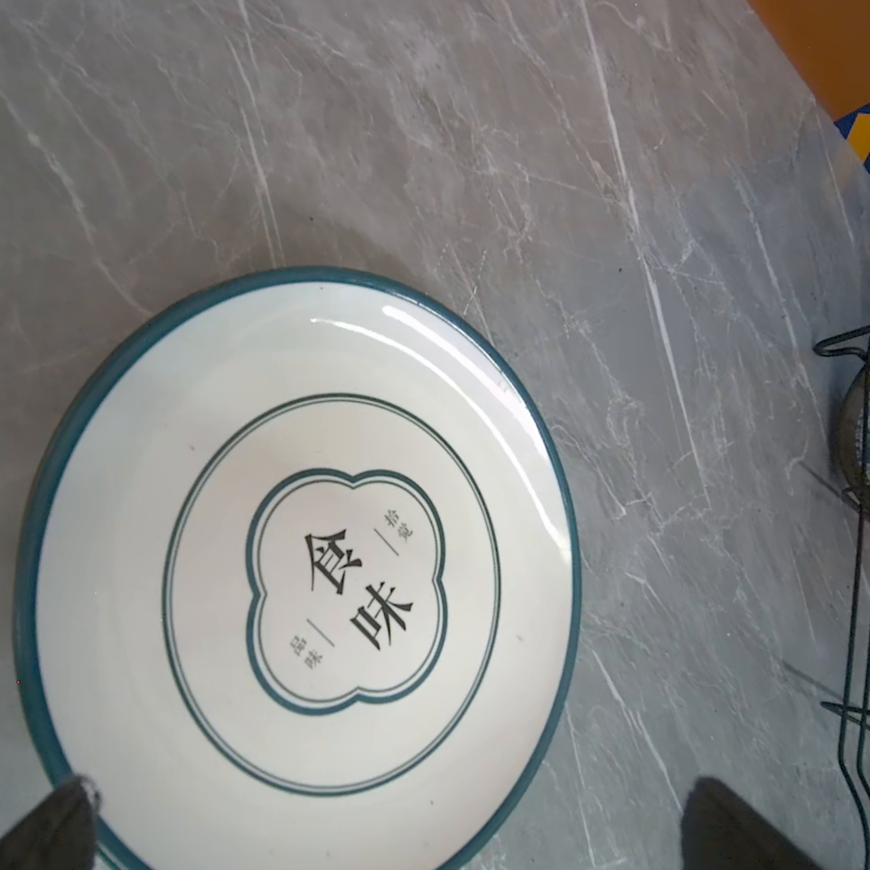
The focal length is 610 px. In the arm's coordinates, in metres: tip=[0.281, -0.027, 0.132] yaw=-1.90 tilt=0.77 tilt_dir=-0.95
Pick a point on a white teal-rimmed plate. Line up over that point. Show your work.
White teal-rimmed plate: pixel (301, 561)
Spot straight below the gripper: (225, 703)
Offset right in the image ≈ 0.022 m
Offset up in the image ≈ 0.037 m
Image right, in the arm's axes = (cos(yaw), sin(yaw)) = (cos(-1.90), sin(-1.90)) = (-0.323, -0.946)
Image up, in the arm's axes = (-sin(yaw), cos(yaw)) = (0.946, -0.323)
Move = offset right · image right + offset up · image up = 0.022 · (-0.323, -0.946) + 0.037 · (0.946, -0.323) = (0.028, -0.033) m
Goal = tip + move = (0.281, -0.027) + (0.028, -0.033) = (0.309, -0.060) m
Distance to move = √(0.028² + (-0.033)²) = 0.043 m
Lined up before the move (within 0.02 m)? 0.043 ≥ 0.02, so no
